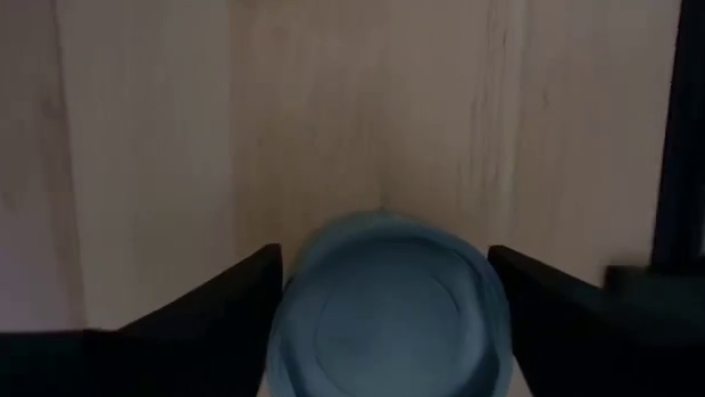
Q1. Tell me if the blue-topped can seen at [388, 316] is beyond 200 mm from the camera. Format: JSON
A1. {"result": false}

Q2. Tell me if the surface at [41, 88] is beyond 80 mm from the camera. Format: JSON
A2. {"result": true}

Q3. Tell me if the surface at [416, 125] is beyond 280 mm from the camera. Format: JSON
A3. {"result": false}

Q4. Tell me if the surface at [577, 27] is beyond 200 mm from the camera. Format: JSON
A4. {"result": false}

Q5. Tell me if the surface at [661, 182] is beyond 60 mm from the camera. Format: JSON
A5. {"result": true}

Q6. Tell me if the surface at [117, 117] is beyond 60 mm from the camera. Format: JSON
A6. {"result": true}

Q7. depth from camera for the surface at [209, 138]
Use mm. Format: JSON
A7. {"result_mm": 110}

Q8. Judging from the image, how far is the surface at [41, 88] from the surface at [420, 290]? Use mm. Format: JSON
A8. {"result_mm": 119}

